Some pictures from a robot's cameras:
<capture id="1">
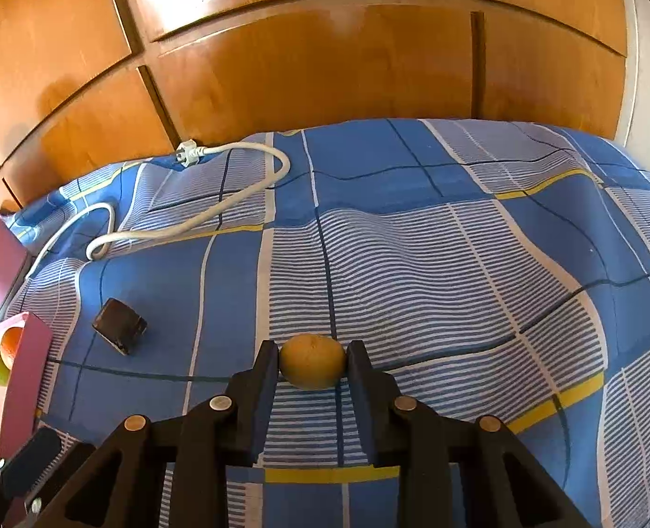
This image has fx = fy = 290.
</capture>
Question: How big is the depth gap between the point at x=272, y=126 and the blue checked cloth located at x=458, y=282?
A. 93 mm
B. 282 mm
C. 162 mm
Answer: C. 162 mm

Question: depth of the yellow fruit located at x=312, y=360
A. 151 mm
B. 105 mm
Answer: B. 105 mm

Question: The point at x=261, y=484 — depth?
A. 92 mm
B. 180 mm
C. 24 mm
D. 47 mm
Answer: A. 92 mm

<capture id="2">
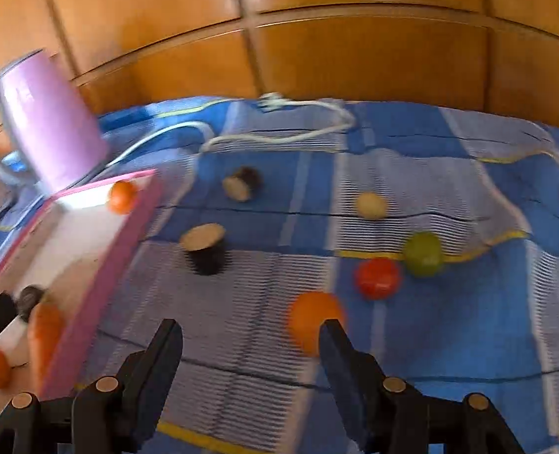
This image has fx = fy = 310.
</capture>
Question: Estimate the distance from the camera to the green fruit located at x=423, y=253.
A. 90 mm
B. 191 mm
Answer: B. 191 mm

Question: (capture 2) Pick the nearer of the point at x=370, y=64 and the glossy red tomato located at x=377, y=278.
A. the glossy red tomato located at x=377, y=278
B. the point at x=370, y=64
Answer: A. the glossy red tomato located at x=377, y=278

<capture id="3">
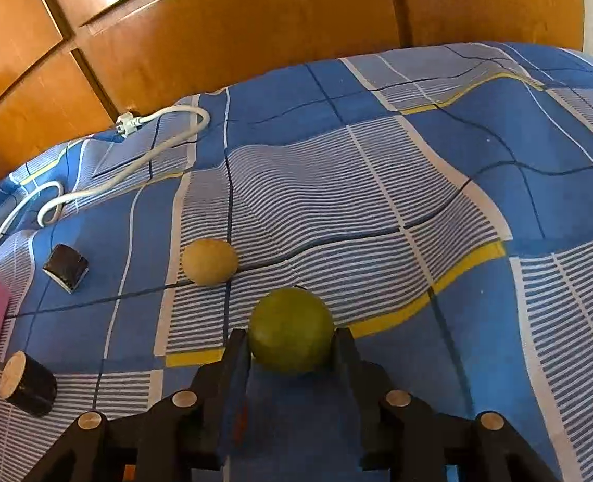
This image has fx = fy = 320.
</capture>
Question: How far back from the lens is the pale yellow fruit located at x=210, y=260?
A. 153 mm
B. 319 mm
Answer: A. 153 mm

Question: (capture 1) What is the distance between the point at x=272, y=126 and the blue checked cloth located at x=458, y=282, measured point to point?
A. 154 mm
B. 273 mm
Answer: B. 273 mm

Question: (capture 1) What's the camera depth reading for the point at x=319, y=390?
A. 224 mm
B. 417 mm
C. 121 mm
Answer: C. 121 mm

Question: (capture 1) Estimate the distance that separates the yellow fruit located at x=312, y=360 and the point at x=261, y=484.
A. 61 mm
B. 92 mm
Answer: A. 61 mm

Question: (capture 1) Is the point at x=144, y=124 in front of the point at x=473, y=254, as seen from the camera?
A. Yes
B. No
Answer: B. No

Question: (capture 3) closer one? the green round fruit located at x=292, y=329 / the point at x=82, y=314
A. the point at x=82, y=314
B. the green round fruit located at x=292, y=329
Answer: B. the green round fruit located at x=292, y=329

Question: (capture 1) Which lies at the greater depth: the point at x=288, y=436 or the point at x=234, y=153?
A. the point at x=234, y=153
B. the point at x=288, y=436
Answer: A. the point at x=234, y=153

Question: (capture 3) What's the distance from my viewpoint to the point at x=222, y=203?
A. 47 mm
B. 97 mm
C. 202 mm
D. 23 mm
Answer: C. 202 mm

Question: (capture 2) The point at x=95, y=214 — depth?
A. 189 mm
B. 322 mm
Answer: B. 322 mm

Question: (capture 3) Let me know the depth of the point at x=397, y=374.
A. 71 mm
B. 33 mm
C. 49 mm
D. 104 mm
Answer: D. 104 mm

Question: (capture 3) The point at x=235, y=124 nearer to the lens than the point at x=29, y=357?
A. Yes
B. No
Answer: B. No

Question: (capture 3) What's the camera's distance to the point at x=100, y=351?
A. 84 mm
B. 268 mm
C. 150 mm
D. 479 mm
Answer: C. 150 mm

